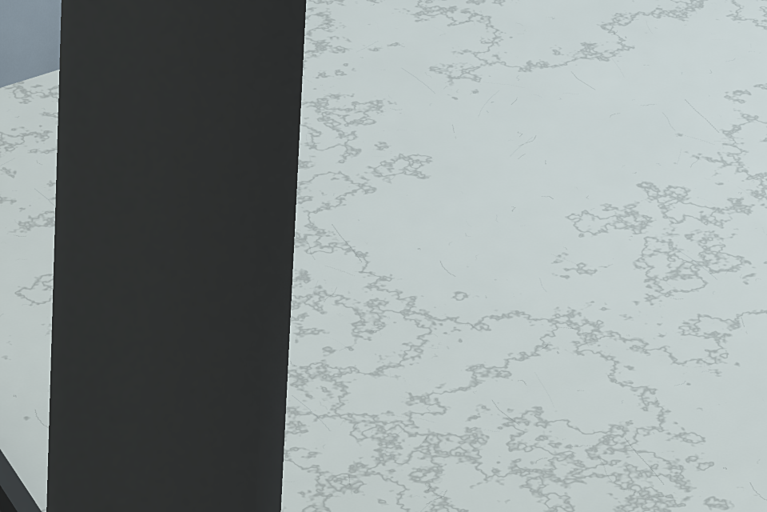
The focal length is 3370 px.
the spot at pixel (412,357) camera distance ... 1.29 m
the spot at pixel (415,357) depth estimate ... 1.29 m
more distant of the spot at pixel (80,350) / the spot at pixel (26,402) ... The spot at pixel (26,402)
